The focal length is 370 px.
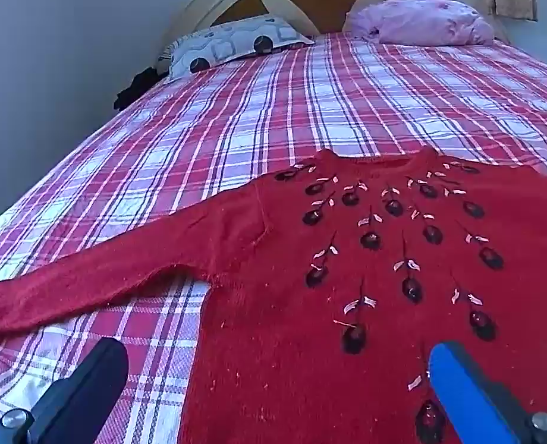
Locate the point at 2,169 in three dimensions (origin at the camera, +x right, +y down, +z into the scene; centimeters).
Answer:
(-109.7, -22.8, 118.7)

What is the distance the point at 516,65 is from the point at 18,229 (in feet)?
4.295

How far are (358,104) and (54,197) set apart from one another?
0.584 metres

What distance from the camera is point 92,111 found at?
1745 mm

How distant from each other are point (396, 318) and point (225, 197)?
26.5cm

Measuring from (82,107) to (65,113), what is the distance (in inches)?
5.69

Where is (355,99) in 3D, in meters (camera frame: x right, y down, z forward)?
(0.162, -0.245, 0.694)

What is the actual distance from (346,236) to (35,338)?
1.083 feet

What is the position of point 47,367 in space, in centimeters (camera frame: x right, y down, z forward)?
(-20.7, 13.0, 27.1)

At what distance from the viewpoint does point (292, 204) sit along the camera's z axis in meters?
0.411

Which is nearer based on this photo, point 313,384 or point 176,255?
point 313,384

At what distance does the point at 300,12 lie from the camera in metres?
1.495

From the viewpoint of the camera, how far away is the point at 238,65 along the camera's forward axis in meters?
1.209

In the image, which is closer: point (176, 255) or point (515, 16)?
point (176, 255)

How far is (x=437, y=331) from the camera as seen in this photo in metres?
0.235

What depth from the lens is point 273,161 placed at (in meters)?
0.516

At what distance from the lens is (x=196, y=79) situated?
114.2 cm

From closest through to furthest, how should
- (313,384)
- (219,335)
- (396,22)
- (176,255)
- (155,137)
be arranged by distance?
(313,384)
(219,335)
(176,255)
(155,137)
(396,22)

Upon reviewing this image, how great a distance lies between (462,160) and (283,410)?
38.9cm

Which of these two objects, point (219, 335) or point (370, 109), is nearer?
point (219, 335)

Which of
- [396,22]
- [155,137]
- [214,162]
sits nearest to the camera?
[214,162]

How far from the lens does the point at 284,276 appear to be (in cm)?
31.5

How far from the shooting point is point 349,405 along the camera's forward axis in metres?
0.203
